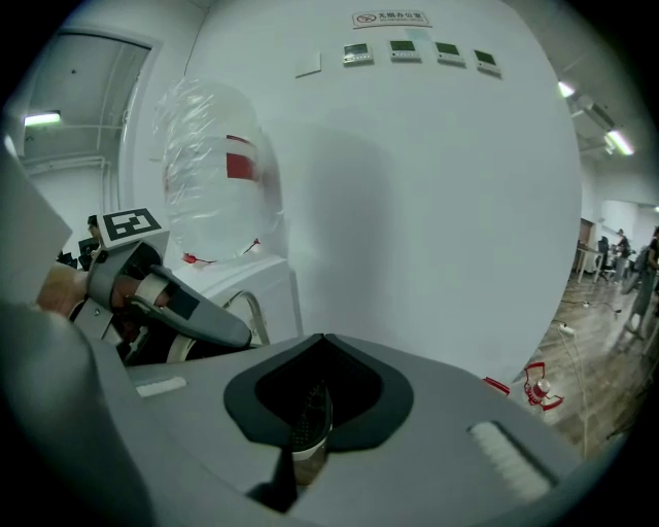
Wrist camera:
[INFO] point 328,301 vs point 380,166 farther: Point 328,301.
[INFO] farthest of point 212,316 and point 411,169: Point 411,169.
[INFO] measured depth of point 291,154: 15.2 inches.
